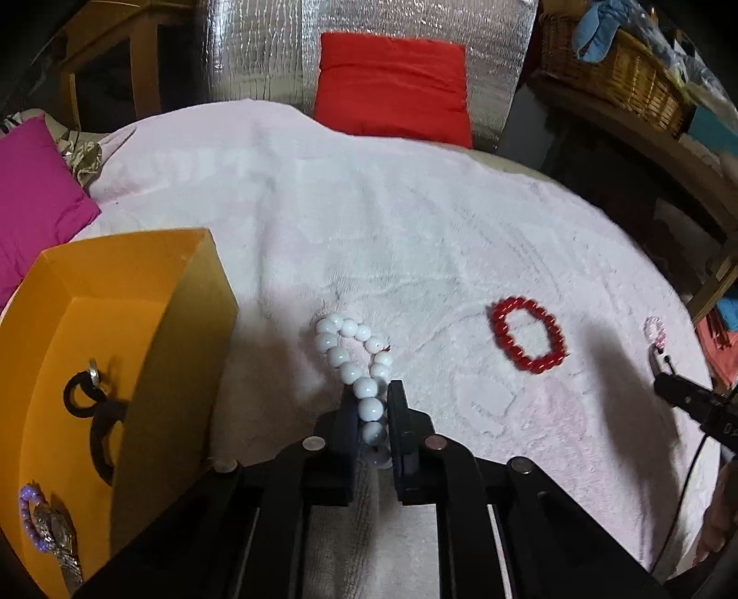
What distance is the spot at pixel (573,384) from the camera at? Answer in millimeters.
Approx. 151 millimeters.

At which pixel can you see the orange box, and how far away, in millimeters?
(194,332), 108 millimeters

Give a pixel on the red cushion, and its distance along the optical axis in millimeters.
(392,88), 519 millimeters

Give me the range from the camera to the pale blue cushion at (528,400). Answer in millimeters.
No pale blue cushion in view.

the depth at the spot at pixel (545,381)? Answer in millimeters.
Approx. 151 millimeters.

